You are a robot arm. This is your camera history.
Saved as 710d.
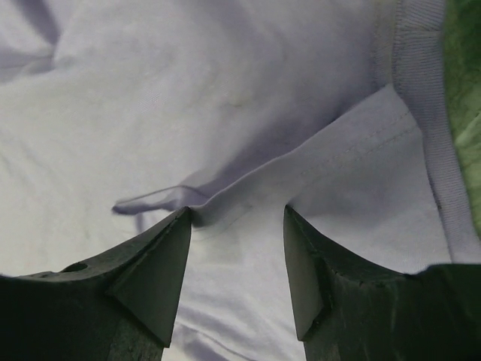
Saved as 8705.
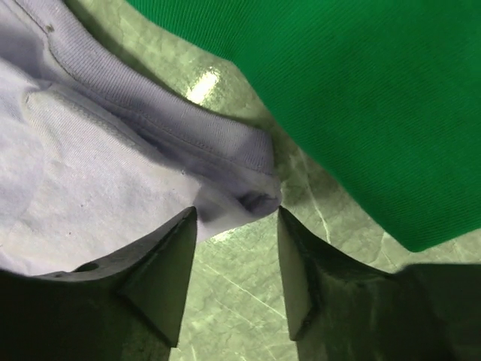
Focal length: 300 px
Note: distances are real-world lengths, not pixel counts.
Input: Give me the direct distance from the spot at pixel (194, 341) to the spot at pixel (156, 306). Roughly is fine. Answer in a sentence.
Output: The 3D distance between the spot at pixel (194, 341) and the spot at pixel (156, 306) comes to 17 cm.
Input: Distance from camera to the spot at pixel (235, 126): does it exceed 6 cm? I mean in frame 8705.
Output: yes
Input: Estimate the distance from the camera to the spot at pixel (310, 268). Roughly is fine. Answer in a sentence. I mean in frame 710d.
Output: The distance between the lens and the spot at pixel (310, 268) is 8 cm.
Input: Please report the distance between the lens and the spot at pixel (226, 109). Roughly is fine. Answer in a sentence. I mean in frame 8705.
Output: The depth at the spot at pixel (226, 109) is 14 cm.
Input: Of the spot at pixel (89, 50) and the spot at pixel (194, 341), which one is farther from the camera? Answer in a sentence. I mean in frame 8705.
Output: Comparing the spot at pixel (89, 50) and the spot at pixel (194, 341), the more distant object is the spot at pixel (194, 341).
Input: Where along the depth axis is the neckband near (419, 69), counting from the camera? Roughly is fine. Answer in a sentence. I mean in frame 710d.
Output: The camera is separated from the neckband near (419, 69) by 12 cm.
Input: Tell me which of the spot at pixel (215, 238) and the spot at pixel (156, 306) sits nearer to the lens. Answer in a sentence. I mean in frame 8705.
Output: In the depth comparison of the spot at pixel (215, 238) and the spot at pixel (156, 306), the closer one is the spot at pixel (156, 306).
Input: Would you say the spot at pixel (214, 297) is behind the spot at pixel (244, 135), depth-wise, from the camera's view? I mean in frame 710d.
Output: yes
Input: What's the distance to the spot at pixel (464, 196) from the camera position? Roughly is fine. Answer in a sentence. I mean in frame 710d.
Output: Along the camera's viewing axis, the spot at pixel (464, 196) is 13 cm out.
